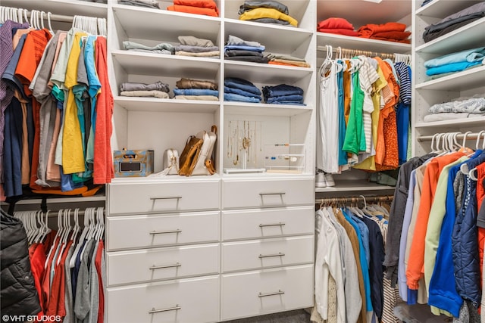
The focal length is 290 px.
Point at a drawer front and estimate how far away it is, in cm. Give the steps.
Location: (162, 263)
Opposite edges: (107, 269), (218, 257)
Span in the image = √((218 − 107)² + (269 − 257)²) = 112 px
Physical span ≈ 61.2 cm
Distance from the camera = focal length × physical span / span in the image = 290 × 61.2 / 112 = 158.5 cm
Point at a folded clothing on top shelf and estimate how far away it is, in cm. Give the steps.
Location: (386, 32)
Opposite edges: (357, 30), (410, 34)
Span in the image = √((410 − 357)² + (34 − 30)²) = 53 px
Physical span ≈ 36.2 cm
Distance from the camera = focal length × physical span / span in the image = 290 × 36.2 / 53 = 198.1 cm
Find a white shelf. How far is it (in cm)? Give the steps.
Location: (167, 64)
Opposite edges: (114, 60), (218, 69)
Span in the image = √((218 − 114)² + (69 − 60)²) = 104 px
Physical span ≈ 63.6 cm
Distance from the camera = focal length × physical span / span in the image = 290 × 63.6 / 104 = 177.3 cm
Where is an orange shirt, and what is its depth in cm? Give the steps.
Location: (424, 216)
Opposite edges: (409, 287), (439, 156)
Span in the image = √((439 − 409)² + (287 − 156)²) = 134 px
Physical span ≈ 63.5 cm
Distance from the camera = focal length × physical span / span in the image = 290 × 63.5 / 134 = 137.4 cm
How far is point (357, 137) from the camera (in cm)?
173.6
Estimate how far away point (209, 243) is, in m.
1.637
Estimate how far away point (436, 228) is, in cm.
128.4
